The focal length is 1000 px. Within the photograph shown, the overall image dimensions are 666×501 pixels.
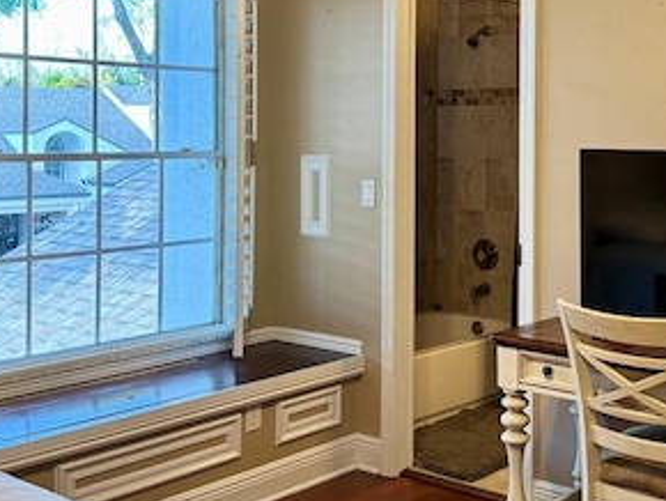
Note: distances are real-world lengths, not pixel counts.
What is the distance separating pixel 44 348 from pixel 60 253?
0.35 m

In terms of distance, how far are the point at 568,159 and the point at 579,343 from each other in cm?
90

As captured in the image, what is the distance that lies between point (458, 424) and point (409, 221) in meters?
1.22

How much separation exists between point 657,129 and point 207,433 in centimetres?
197

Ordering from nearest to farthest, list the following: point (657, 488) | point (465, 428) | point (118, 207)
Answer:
point (657, 488), point (118, 207), point (465, 428)

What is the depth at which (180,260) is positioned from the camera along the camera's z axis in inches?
170

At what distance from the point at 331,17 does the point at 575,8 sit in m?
1.22

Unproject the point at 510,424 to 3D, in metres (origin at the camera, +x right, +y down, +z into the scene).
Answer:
(0.59, 0.57, 3.30)

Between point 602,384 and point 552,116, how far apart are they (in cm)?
105

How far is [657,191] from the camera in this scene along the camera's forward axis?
121 inches

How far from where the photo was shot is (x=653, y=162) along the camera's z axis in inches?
121

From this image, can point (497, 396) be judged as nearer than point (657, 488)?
No

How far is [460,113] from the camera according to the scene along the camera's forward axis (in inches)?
216

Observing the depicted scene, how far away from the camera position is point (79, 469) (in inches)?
136

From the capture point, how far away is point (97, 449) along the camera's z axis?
11.4 ft

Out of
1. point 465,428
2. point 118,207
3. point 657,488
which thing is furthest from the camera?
point 465,428

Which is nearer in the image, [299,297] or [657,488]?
[657,488]

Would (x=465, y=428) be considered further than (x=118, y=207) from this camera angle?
Yes

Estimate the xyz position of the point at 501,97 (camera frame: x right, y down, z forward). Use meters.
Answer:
(0.94, -0.85, 5.42)

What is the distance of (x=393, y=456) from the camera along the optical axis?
433cm

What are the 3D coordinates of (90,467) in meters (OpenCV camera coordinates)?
(-0.79, 0.70, 3.47)

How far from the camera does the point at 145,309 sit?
420 centimetres

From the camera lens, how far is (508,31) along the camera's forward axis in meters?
5.46
